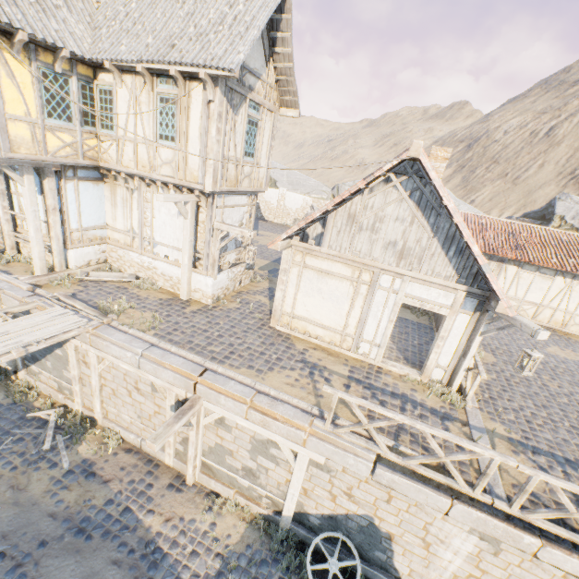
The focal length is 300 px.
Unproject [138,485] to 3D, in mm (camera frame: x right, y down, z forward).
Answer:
(-4006, 5211, 7819)

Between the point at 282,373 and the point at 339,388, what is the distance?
157cm

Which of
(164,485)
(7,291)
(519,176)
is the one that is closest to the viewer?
(164,485)

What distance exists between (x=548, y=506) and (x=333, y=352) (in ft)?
18.4

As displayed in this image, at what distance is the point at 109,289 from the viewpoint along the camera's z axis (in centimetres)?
1057

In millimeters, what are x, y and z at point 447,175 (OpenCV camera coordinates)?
(30407, -21860, 57159)

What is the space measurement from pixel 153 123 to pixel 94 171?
356 cm

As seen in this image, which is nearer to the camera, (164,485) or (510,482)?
(510,482)

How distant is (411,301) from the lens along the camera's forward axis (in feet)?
27.0

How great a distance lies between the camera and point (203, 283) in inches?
419

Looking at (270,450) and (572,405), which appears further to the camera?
(572,405)

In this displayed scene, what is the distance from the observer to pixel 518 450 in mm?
6929

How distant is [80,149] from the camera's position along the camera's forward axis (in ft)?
31.3

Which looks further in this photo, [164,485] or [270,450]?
[164,485]

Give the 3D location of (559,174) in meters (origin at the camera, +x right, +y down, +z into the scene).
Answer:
(38.04, -16.14, 41.95)

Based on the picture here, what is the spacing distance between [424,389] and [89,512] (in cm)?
913

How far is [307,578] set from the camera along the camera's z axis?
21.8ft

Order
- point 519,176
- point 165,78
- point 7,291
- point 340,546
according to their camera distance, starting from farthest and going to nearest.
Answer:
point 519,176 > point 7,291 > point 165,78 > point 340,546

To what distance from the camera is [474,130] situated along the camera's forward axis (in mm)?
67439

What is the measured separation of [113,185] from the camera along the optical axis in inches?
438

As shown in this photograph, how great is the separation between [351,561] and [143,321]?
26.5 ft

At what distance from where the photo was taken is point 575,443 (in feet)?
24.6

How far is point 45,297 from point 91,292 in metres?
1.32
